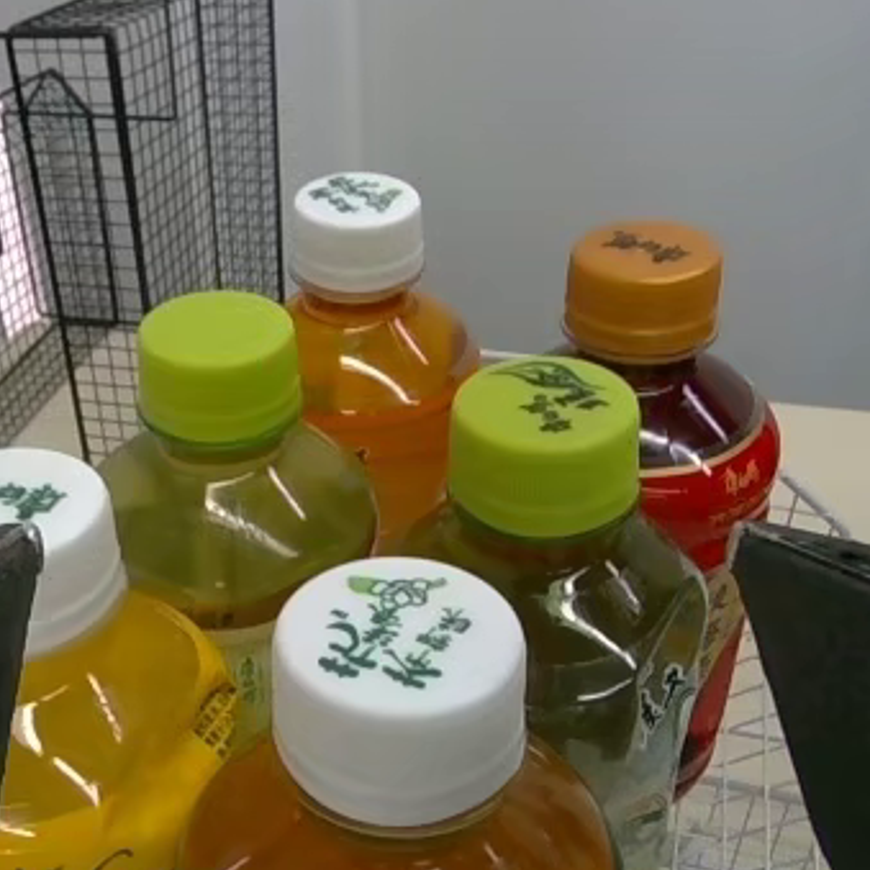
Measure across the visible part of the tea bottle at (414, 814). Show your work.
True size ~ 5.8 cm
Endpoints: (193, 814), (604, 814)
Size in the image = 604 - 193 = 411 px
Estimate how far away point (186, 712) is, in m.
0.16
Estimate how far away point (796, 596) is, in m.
0.09
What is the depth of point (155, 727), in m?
0.15
